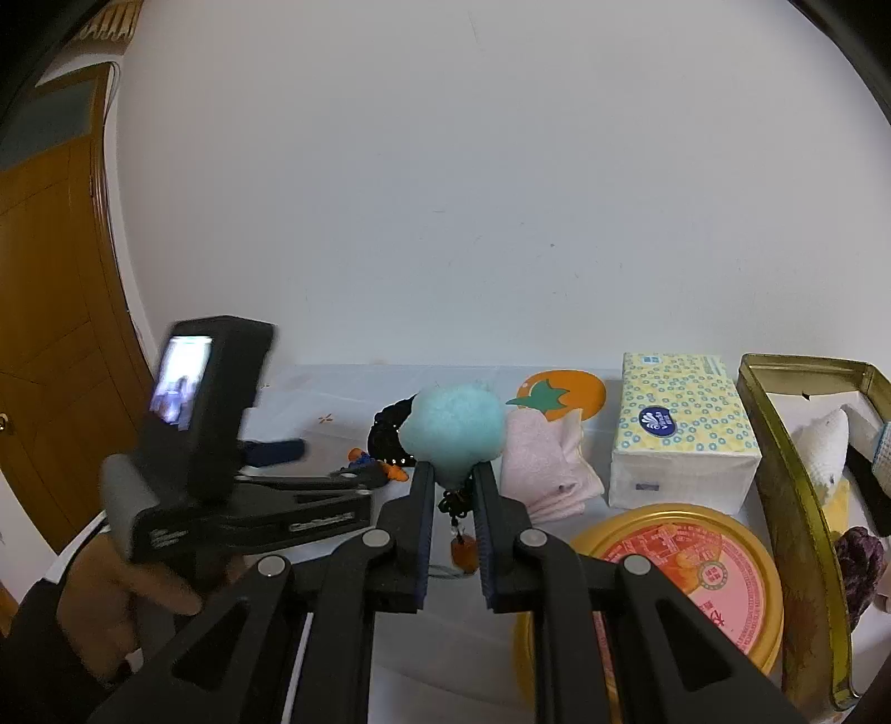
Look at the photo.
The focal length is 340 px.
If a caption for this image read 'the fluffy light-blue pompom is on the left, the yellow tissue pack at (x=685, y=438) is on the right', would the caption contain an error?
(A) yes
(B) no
(B)
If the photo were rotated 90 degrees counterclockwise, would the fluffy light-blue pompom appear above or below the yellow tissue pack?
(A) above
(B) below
(B)
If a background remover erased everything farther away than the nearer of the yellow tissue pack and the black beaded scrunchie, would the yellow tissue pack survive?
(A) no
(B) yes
(B)
